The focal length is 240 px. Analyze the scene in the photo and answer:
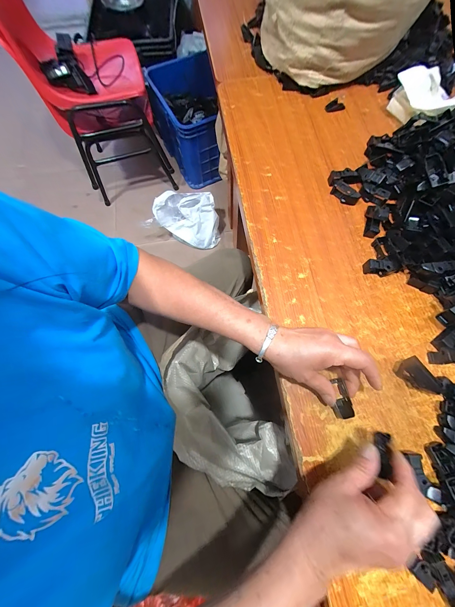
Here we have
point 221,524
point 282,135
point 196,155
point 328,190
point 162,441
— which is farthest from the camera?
point 196,155

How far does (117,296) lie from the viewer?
298mm

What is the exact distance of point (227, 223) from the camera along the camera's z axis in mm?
1121

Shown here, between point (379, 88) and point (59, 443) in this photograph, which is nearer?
point (59, 443)

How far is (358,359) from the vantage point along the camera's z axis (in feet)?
0.904

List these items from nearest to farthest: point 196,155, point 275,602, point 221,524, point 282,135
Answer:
point 275,602 < point 221,524 < point 282,135 < point 196,155

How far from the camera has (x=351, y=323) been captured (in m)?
0.366

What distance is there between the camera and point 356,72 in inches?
20.02

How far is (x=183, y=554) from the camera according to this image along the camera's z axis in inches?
13.83

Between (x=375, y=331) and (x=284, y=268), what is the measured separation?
169mm

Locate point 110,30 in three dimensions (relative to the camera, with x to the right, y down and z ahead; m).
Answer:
(-0.550, -1.278, 1.112)

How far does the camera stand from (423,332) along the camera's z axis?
14.24 inches

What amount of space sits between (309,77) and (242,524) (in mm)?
896

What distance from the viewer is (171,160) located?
51.21 inches

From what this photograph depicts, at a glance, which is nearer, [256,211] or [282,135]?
[256,211]

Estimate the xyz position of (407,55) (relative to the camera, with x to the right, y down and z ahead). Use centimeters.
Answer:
(39.4, -54.1, 51.8)

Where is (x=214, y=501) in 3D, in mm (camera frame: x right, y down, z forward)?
(-21, 312, 375)

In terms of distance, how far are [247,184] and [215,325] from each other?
299 millimetres

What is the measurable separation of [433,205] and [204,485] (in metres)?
0.570

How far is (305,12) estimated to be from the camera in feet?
1.419

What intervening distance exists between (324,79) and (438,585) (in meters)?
0.820

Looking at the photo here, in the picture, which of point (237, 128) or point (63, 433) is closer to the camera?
point (63, 433)
